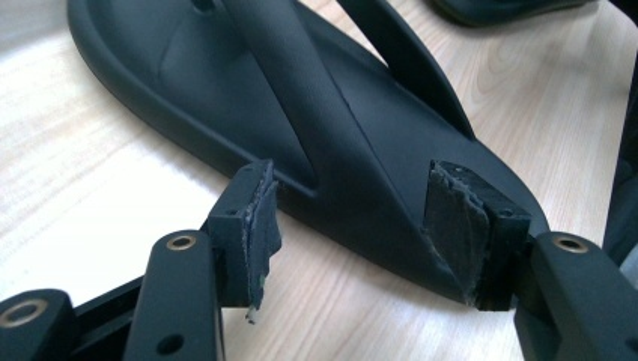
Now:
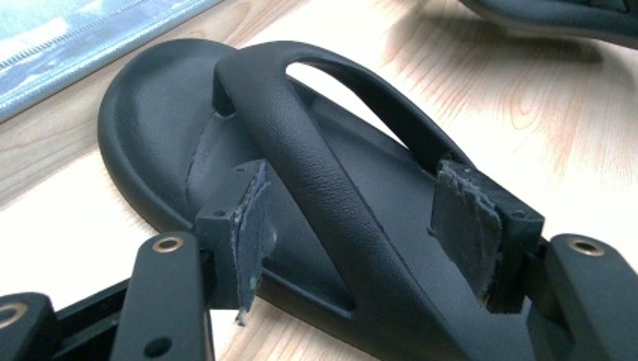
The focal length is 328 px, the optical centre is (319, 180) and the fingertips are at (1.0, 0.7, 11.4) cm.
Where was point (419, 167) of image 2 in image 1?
[394, 80]
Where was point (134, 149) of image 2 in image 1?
[107, 28]
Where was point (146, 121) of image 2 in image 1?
[120, 5]
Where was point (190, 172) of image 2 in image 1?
[164, 56]
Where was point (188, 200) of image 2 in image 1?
[160, 79]
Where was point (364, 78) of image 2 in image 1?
out of view
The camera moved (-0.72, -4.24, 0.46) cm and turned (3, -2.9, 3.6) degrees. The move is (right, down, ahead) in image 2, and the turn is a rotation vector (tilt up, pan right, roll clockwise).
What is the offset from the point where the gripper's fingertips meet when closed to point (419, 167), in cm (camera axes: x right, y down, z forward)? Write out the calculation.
In image 1: (394, 80)
Lens distortion: small
With the camera's turn undone = (394, 80) rotated by (-3, 2.9, -3.6) degrees = (405, 92)
Shift in y = 92 − 167 = -75 px
Pixels from centre = 92 − 180 = -88 px
Depth = (focal length × move down − pixels from centre × move ahead) ÷ shift = (328 × (-4.24) − (-88) × 0.46) ÷ (-75) = (-1390.72 − (-40.48)) ÷ (-75) = -1350.24 ÷ (-75) = 18.0 cm
Right of the camera = (x − centre x) × depth ÷ focal length = (419 − 319) × 18.0 ÷ 328 = 5.5 cm
Down from the camera = (y − centre y) × depth ÷ focal length = (167 − 180) × 18.0 ÷ 328 = -0.7 cm
Offset = (right, down, depth) − fingertips = (5.5, -0.7, 18.0) − (1.0, 0.7, 11.4) = (4.5, -1.4, 6.6) cm
Is that point where the fingertips would close? no
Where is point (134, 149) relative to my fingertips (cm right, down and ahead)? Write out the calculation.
In image 1: (107, 28)
Lens distortion: small
With the camera's turn undone = (107, 28) rotated by (-3, 2.9, -3.6) degrees = (126, 65)
Shift in y = 65 − 149 = -84 px
Pixels from centre = 65 − 180 = -115 px
Depth = (focal length × move down − pixels from centre × move ahead) ÷ shift = (328 × (-4.24) − (-115) × 0.46) ÷ (-84) = (-1390.72 − (-52.9)) ÷ (-84) = -1337.82 ÷ (-84) = 15.9 cm
Right of the camera = (x − centre x) × depth ÷ focal length = (134 − 319) × 15.9 ÷ 328 = -9.0 cm
Down from the camera = (y − centre y) × depth ÷ focal length = (149 − 180) × 15.9 ÷ 328 = -1.5 cm
Offset = (right, down, depth) − fingertips = (-9.0, -1.5, 15.9) − (1.0, 0.7, 11.4) = (-10.0, -2.2, 4.5) cm
Is that point where the fingertips would close? no
